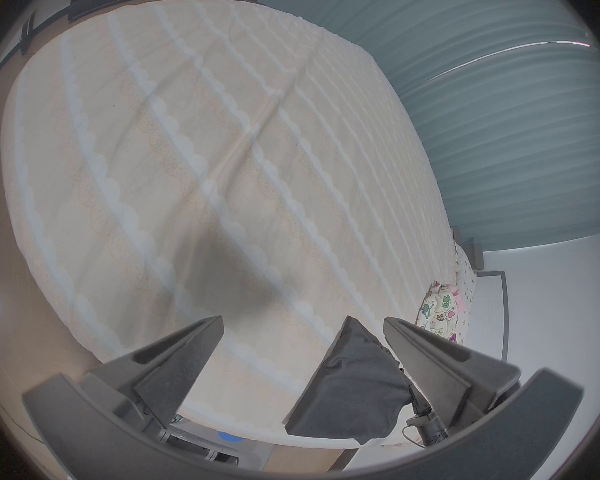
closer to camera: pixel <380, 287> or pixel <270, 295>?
Comparing pixel <380, 287> and pixel <270, 295>, the smaller distance from the camera belongs to pixel <270, 295>.
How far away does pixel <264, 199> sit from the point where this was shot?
Relative to the camera, pixel <264, 199> sits at a depth of 180 millimeters.
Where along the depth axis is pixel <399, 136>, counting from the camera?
The distance between the lens and pixel <399, 136> is 538 millimeters.
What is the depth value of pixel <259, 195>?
Pixel <259, 195> sits 177 millimeters from the camera.
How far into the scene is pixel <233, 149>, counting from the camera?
Relative to the camera, pixel <233, 149> sits at a depth of 162 millimeters.
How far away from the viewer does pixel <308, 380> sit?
Pixel <308, 380> sits 184 millimeters from the camera.
